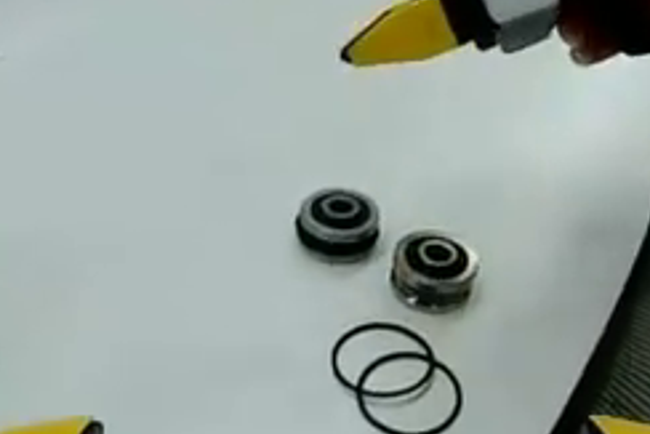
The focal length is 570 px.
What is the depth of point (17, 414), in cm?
18.9
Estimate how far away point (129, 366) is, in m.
0.22
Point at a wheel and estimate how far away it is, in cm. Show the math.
Location: (342, 227)
Edge pixels: (297, 223), (379, 223)
Size in the image = 379 - 297 = 82 px
Physical size ~ 4.2 cm
Depth = focal length * physical size / size in the image = 570 * 4.2 / 82 = 29.2 cm
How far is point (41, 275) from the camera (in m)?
0.26
